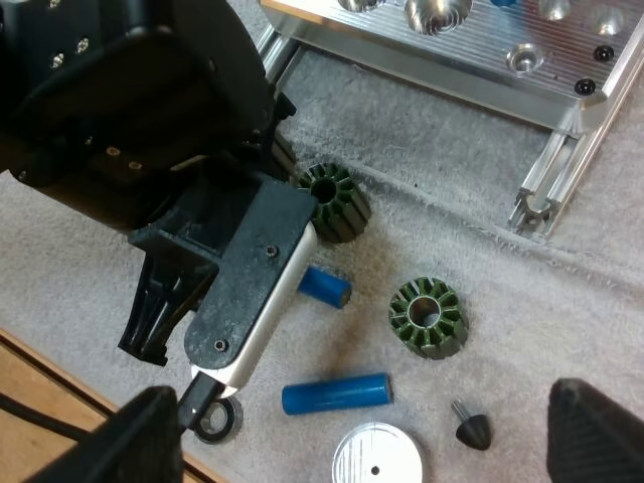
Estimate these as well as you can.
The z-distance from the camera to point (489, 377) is 34.4 cm.
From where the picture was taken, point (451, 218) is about 38.0 cm away.
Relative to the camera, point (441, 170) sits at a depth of 39.3 cm.
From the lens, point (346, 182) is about 36.8 cm away.
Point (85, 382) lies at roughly 42.7 cm from the camera.
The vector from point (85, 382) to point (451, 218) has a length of 27.3 cm.
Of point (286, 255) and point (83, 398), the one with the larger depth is point (83, 398).
